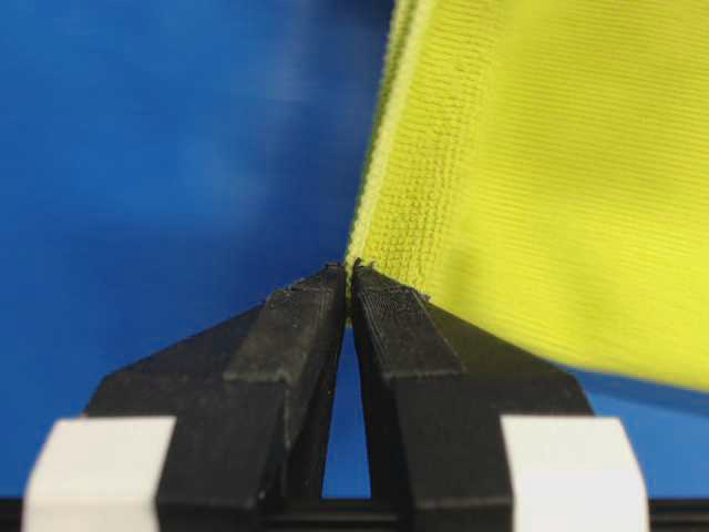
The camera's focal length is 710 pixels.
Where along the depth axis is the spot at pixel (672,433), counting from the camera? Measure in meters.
0.171m.

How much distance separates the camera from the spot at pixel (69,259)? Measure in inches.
It's 7.7in away.

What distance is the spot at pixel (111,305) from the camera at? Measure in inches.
It's 7.5in away.

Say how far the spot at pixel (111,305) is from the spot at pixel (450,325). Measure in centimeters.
About 11.3cm.

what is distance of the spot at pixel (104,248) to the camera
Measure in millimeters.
Its depth is about 194mm.

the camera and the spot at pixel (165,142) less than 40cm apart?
yes

